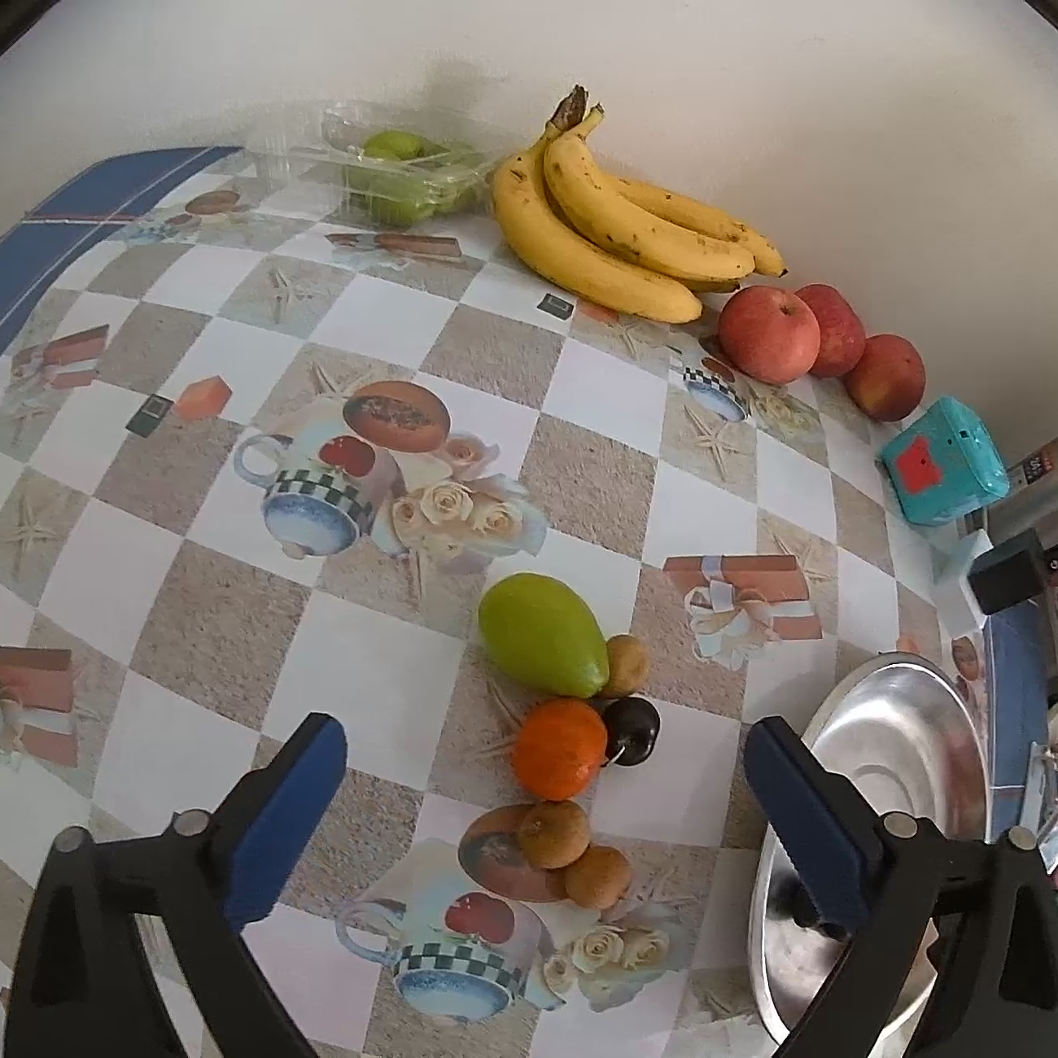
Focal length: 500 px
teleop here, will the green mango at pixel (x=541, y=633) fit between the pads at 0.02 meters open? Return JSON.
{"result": false}

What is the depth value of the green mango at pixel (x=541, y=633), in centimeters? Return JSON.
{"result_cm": 17.3}

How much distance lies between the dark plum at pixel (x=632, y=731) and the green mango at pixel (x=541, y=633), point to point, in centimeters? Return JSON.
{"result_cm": 5.1}

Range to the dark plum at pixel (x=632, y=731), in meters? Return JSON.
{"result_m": 0.178}

